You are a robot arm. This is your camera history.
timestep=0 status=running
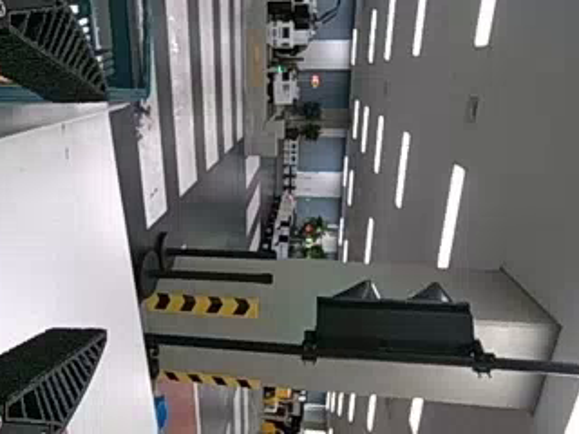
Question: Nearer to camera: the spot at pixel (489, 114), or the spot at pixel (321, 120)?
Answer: the spot at pixel (489, 114)

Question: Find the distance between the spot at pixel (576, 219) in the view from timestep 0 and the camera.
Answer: 2.47 meters

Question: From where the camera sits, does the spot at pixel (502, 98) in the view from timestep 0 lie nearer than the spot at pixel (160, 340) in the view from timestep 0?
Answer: no

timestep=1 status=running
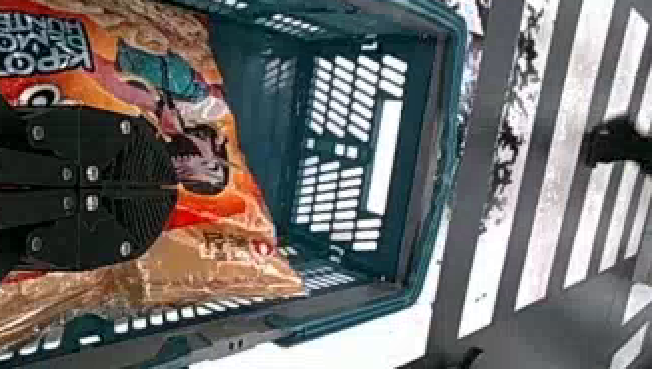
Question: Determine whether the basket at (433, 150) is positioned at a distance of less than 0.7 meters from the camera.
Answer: yes

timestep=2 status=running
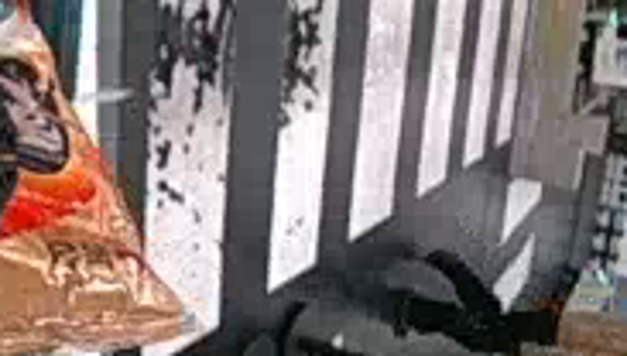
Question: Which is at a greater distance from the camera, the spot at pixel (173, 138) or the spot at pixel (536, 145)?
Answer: the spot at pixel (536, 145)

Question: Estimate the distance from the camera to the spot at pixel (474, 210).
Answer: 5.55 meters

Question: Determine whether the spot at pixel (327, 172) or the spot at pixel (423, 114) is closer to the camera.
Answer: the spot at pixel (327, 172)

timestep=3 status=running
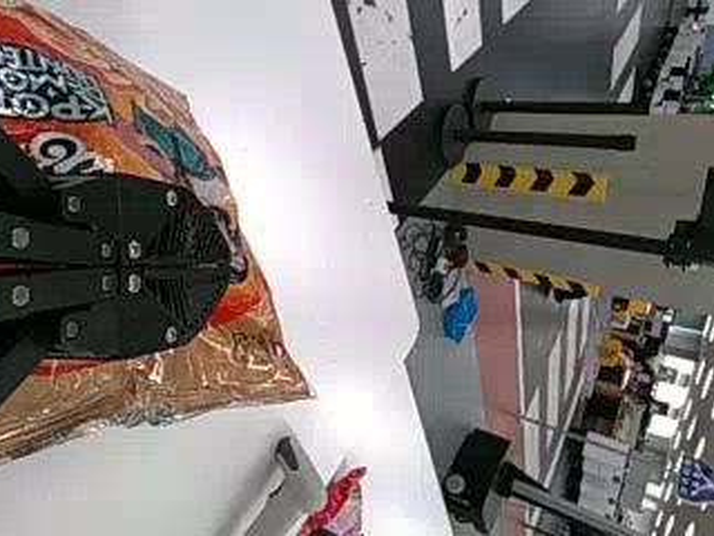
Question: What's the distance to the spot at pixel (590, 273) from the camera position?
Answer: 2.52 meters

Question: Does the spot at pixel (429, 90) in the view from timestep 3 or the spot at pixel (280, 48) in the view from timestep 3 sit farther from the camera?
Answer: the spot at pixel (429, 90) in the view from timestep 3

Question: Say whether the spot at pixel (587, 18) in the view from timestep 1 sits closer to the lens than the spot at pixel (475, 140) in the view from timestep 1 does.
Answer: no

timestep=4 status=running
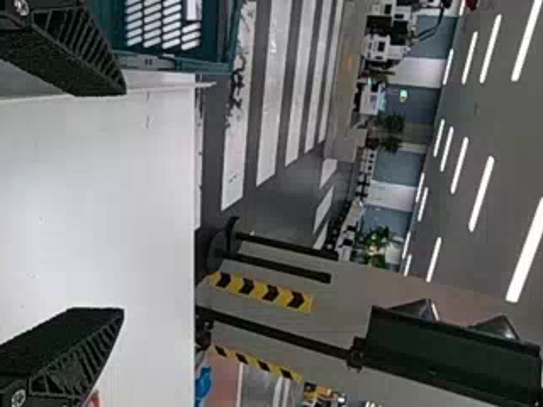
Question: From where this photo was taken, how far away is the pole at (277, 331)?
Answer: 1.82 meters

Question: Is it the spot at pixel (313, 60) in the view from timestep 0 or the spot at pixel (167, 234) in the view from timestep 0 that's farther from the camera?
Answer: the spot at pixel (313, 60) in the view from timestep 0

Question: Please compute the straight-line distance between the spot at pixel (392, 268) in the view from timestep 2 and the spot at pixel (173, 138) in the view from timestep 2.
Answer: 2.25 meters

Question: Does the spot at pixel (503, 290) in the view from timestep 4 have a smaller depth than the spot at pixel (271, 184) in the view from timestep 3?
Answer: no

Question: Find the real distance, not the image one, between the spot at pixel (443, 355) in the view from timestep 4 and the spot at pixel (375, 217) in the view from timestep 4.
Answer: 13.47 meters

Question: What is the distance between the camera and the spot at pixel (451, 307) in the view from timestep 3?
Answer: 2.91 meters

